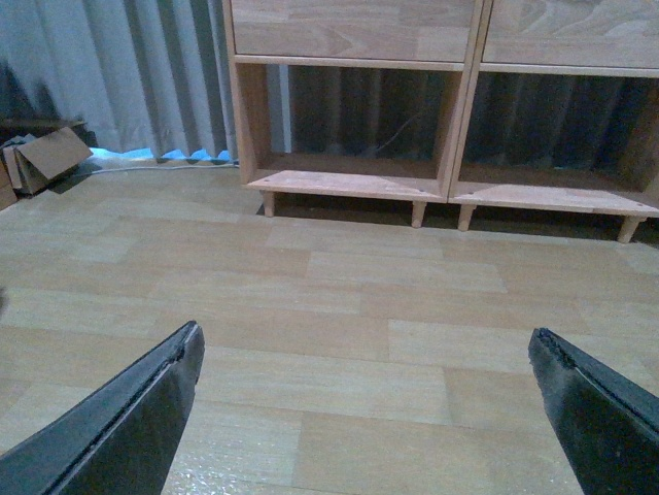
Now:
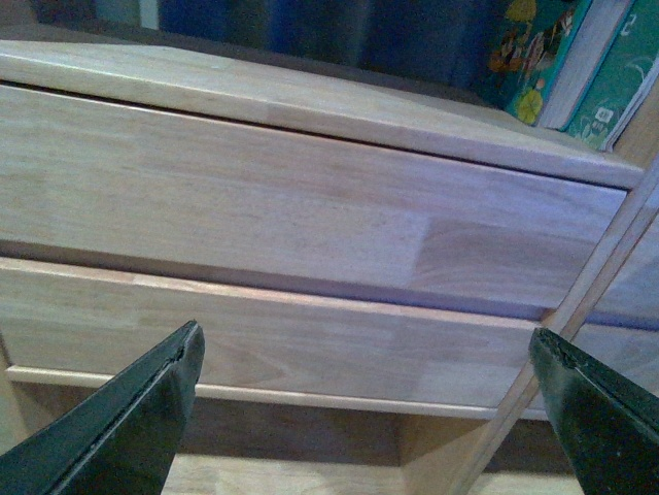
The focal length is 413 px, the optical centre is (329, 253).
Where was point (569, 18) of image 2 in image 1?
out of view
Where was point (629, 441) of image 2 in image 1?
on the gripper
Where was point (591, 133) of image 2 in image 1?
out of view
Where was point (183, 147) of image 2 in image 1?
out of view
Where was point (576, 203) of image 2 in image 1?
out of view
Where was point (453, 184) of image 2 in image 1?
out of view
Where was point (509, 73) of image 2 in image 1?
out of view
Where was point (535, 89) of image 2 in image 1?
out of view
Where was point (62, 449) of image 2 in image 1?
on the gripper
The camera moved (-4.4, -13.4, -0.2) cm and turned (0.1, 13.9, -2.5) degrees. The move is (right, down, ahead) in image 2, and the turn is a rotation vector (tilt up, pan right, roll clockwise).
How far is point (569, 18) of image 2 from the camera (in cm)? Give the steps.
Match in image 1: out of view, so can't triangulate
Depth by eye ~ 37.8 cm
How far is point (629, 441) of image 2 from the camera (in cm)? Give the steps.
Match in image 1: it moves with the camera, so can't triangulate
Depth by eye ~ 7.2 cm
